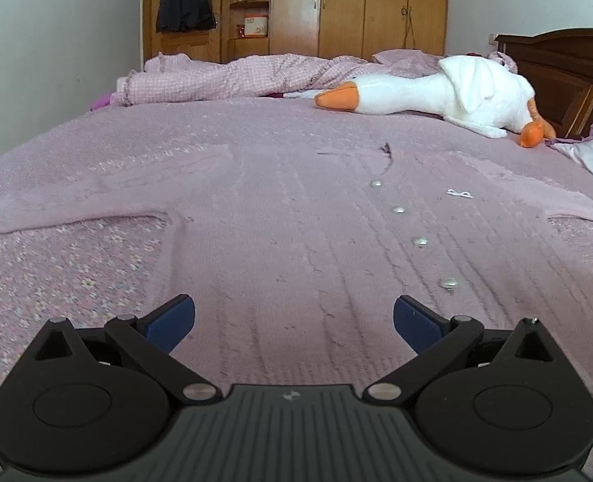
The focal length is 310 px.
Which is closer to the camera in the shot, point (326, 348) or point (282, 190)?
point (326, 348)

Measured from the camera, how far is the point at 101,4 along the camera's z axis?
182.0 centimetres

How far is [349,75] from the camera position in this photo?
3.347 feet

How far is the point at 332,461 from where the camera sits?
44 mm

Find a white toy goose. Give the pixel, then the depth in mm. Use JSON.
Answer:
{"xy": [440, 92], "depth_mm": 859}

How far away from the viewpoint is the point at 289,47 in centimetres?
242.9

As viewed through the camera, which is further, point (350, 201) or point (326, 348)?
point (350, 201)

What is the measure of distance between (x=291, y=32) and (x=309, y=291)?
9.223 ft

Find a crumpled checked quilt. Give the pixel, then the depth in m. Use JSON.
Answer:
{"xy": [231, 78], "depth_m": 0.933}

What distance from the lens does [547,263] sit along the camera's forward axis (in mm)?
273

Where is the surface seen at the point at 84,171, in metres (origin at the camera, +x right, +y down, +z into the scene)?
(-0.347, -0.111, 0.427)

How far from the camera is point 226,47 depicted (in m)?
2.803

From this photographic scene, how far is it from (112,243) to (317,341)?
0.712 ft

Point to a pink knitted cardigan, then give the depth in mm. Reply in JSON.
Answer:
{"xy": [293, 231], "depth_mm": 306}

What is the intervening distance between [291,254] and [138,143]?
17.38 inches

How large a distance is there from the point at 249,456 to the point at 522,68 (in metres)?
2.198

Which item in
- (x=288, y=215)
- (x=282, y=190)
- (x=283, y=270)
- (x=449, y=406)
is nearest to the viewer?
(x=449, y=406)

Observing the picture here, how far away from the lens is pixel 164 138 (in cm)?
56.2

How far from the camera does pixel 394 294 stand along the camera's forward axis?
0.235 meters

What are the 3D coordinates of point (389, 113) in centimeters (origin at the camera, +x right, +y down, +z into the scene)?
(28.1, -38.3, 87.6)

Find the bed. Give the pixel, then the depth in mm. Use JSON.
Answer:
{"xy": [63, 264], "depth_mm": 241}
